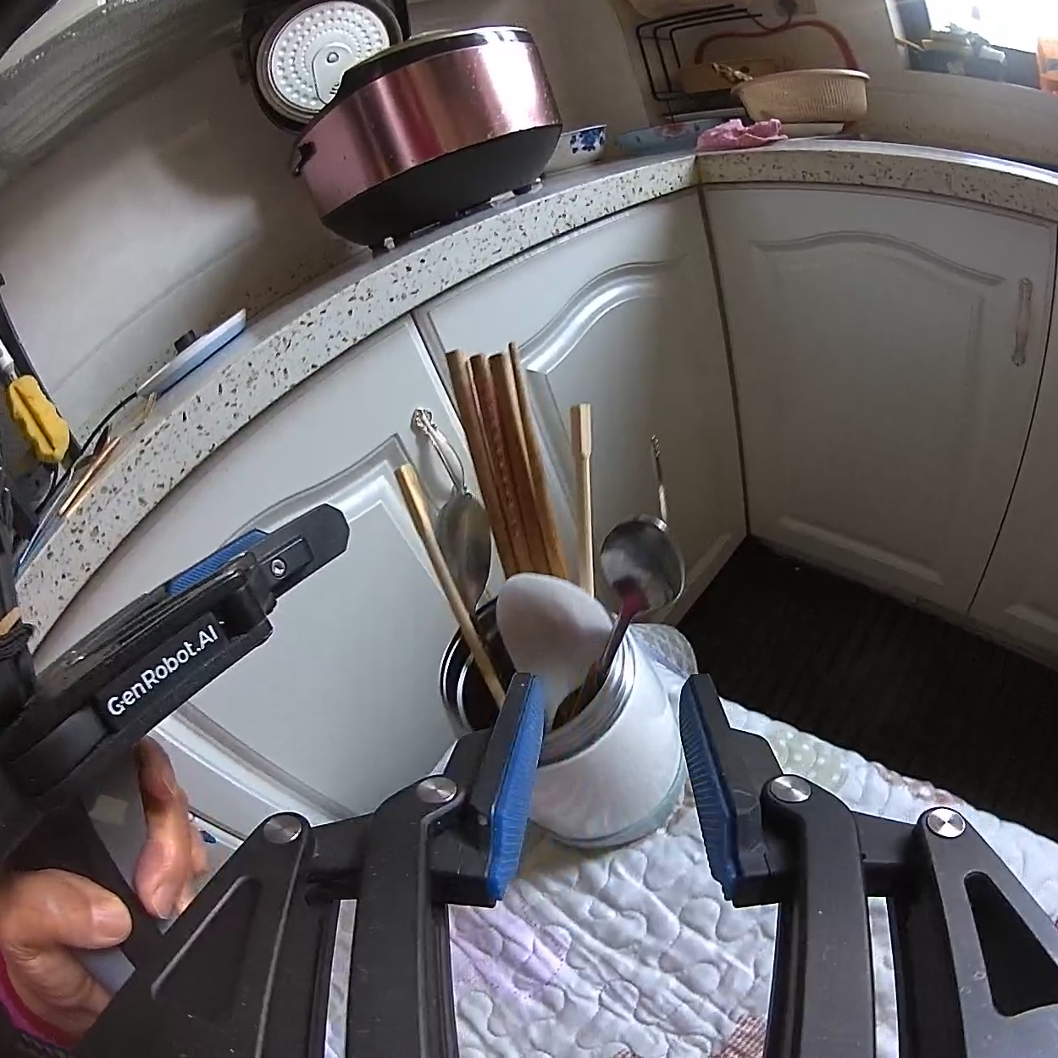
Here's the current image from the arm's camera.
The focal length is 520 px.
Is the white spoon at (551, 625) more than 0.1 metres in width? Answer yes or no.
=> No.
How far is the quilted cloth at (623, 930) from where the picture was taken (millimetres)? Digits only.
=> 224
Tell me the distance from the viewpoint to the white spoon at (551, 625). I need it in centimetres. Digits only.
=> 21.1
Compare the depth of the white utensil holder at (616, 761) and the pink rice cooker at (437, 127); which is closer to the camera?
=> white utensil holder
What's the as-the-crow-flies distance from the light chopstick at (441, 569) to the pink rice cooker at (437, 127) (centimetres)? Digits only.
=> 43.4
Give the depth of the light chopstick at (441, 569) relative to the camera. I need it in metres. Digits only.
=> 0.225
